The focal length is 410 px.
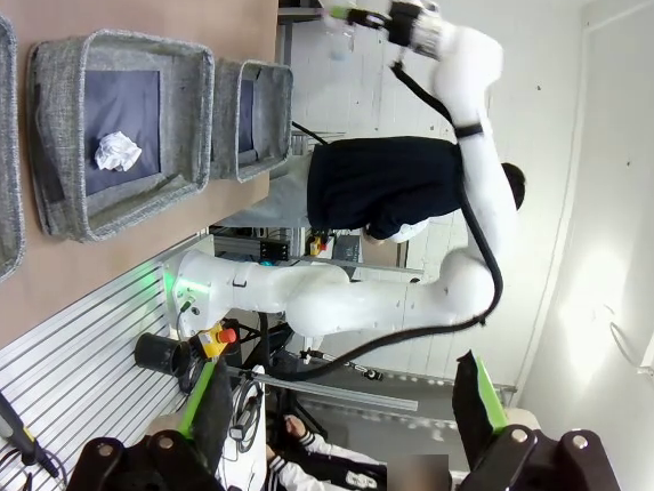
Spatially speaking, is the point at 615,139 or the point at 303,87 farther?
the point at 303,87

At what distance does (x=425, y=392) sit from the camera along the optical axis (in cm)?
401.4

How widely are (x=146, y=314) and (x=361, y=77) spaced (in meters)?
2.98

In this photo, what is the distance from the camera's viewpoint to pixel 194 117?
1.947 ft

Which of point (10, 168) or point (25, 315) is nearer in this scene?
point (10, 168)

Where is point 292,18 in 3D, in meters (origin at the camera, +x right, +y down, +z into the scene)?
(-0.261, -1.780, 2.913)

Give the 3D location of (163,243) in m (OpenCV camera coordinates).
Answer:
(-0.267, -0.004, 0.643)

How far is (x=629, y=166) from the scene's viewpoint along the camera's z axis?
2.24 m

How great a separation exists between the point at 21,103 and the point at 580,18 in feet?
13.00

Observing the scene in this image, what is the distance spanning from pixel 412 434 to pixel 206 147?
3544 mm

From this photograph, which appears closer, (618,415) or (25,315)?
(25,315)

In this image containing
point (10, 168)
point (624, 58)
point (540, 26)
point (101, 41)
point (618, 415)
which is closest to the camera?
point (10, 168)

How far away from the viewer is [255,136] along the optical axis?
92.6 centimetres

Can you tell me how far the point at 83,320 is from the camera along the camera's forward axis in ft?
2.11

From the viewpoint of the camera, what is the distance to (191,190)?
582 millimetres

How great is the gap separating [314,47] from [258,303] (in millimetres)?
2967

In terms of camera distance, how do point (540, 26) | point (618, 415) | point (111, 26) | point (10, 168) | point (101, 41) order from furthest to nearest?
point (540, 26) > point (618, 415) > point (111, 26) > point (101, 41) > point (10, 168)

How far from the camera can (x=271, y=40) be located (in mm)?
942

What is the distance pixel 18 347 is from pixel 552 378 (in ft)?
12.23

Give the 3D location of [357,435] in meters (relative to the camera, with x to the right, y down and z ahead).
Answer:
(0.281, 1.696, 3.432)

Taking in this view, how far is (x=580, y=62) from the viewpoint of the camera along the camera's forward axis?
114.03 inches

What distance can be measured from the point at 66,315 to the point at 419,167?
3.803ft

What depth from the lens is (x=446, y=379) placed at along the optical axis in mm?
4141
